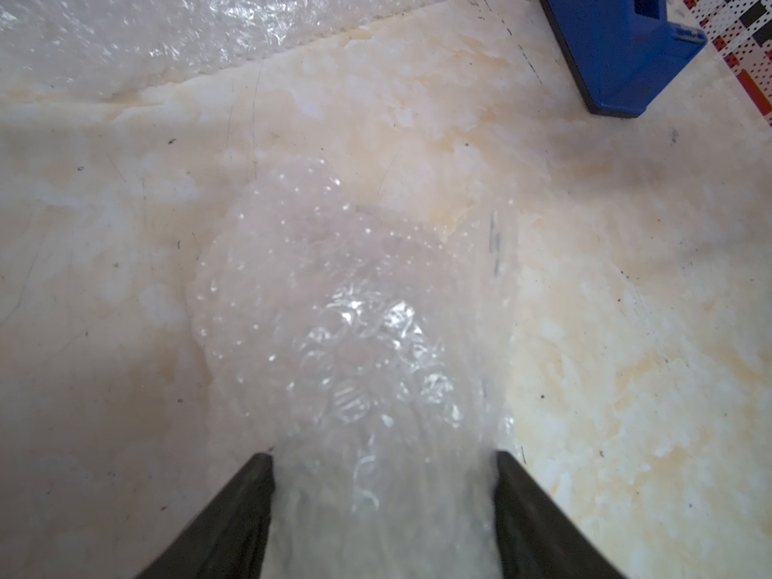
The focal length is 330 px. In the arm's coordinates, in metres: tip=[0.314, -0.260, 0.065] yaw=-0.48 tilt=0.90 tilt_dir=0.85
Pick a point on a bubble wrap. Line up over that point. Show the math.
Bubble wrap: at (182, 41)
Where the gripper would land: (342, 457)
Error right in the image ≈ -0.095 m
Error up in the image ≈ 0.180 m
Image right, in the arm's axes = (cos(yaw), sin(yaw)) = (cos(-0.48), sin(-0.48)) = (0.887, -0.462)
Image up, in the arm's axes = (-sin(yaw), cos(yaw)) = (0.462, 0.887)
Move = error right · image right + error up · image up = -0.095 · (0.887, -0.462) + 0.180 · (0.462, 0.887) = (-0.001, 0.204) m
Target = tip + move = (0.314, -0.260) + (-0.001, 0.204) = (0.313, -0.056) m
Length of the move = √((-0.001)² + 0.204²) = 0.204 m
Lined up already (within 0.02 m)? 0.204 ≥ 0.02, so no
